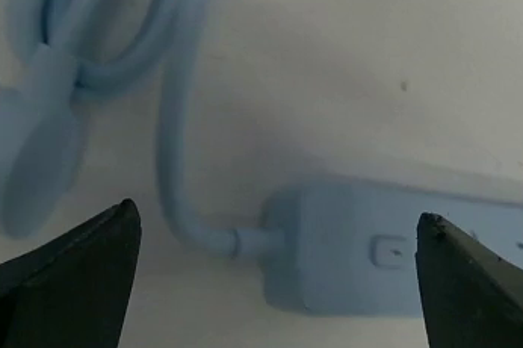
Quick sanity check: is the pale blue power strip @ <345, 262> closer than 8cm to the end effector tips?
yes
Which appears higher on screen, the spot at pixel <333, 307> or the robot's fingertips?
the robot's fingertips
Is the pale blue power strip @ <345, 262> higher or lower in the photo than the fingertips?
lower
